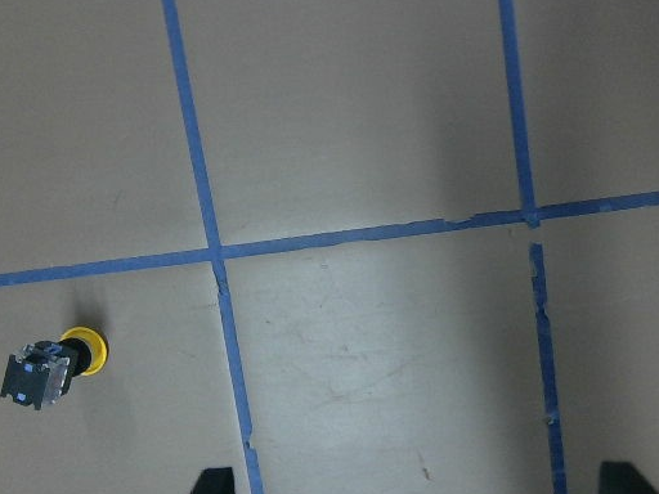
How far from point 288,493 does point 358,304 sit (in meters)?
0.167

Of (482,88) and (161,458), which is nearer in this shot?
(482,88)

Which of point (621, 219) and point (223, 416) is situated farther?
point (223, 416)

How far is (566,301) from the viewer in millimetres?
427

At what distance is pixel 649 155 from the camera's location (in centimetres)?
40.5

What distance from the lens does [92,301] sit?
1.561 ft

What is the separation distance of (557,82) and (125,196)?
0.325 metres

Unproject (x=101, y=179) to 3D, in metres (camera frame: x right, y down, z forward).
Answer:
(-0.171, -0.051, 0.461)

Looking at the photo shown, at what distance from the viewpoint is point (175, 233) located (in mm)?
459

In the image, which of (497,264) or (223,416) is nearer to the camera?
(497,264)

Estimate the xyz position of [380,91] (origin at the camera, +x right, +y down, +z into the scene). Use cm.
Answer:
(3.6, -11.0, 42.4)

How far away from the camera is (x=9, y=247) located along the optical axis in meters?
0.479

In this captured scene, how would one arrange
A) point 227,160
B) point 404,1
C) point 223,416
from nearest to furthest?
point 404,1 → point 227,160 → point 223,416

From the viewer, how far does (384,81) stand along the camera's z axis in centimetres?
42.2

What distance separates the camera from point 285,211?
0.445m

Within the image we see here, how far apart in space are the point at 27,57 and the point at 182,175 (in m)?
0.142

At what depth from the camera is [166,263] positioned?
463 millimetres

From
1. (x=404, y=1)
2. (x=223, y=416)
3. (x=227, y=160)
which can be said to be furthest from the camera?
(x=223, y=416)

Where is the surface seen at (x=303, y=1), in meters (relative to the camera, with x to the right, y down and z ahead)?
(-0.018, -0.172, 0.423)

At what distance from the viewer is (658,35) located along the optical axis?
1.291ft

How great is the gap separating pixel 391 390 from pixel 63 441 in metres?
0.272

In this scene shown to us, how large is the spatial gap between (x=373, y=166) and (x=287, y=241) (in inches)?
3.34

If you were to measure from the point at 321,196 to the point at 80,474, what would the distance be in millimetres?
306
